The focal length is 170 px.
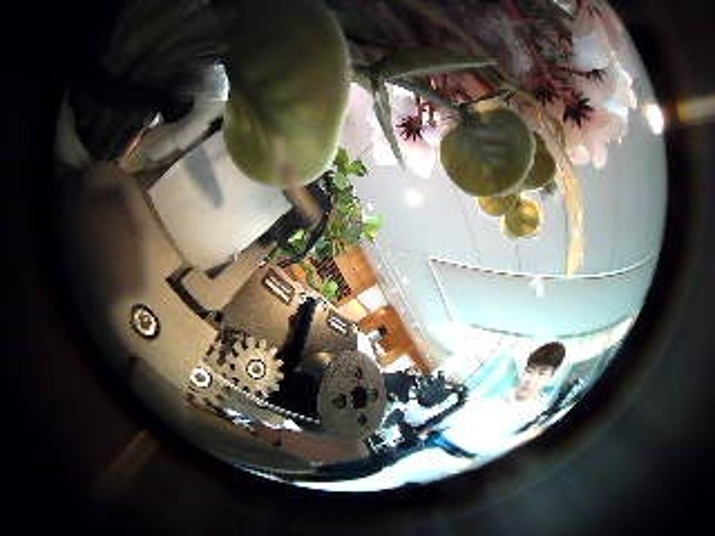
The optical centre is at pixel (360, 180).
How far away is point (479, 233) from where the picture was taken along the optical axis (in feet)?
5.692

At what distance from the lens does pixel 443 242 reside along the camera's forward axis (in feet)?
7.886

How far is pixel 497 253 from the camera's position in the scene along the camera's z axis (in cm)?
154.3

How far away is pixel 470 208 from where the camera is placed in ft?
5.837

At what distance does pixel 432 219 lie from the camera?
249.2cm

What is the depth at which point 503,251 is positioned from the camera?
1450mm

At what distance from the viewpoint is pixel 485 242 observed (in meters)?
1.672

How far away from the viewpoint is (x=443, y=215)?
2.239 m
